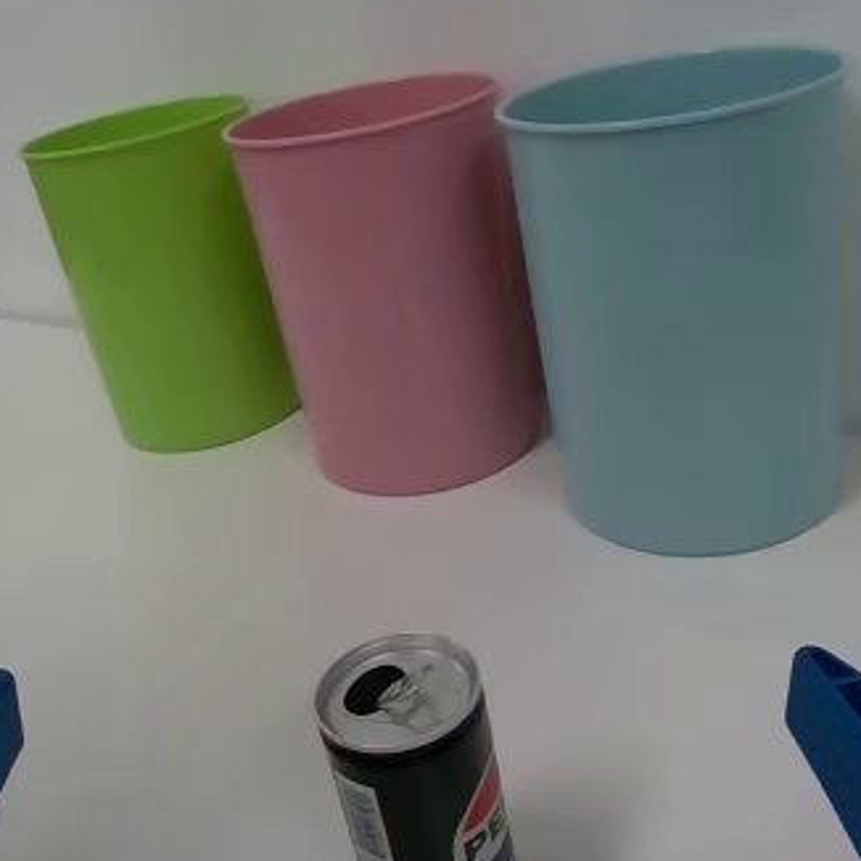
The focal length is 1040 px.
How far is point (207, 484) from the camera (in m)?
0.69
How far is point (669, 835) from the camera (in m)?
0.37
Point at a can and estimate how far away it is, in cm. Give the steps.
Location: (423, 804)
Endpoints: (347, 825), (502, 791)
Size in pixels = √((502 - 347)² + (825 - 791)²) = 159 px
Real size ≈ 4.9 cm
Depth = focal length · real size / size in pixels = 1040 · 4.9 / 159 = 32.1 cm
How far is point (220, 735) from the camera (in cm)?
46.5
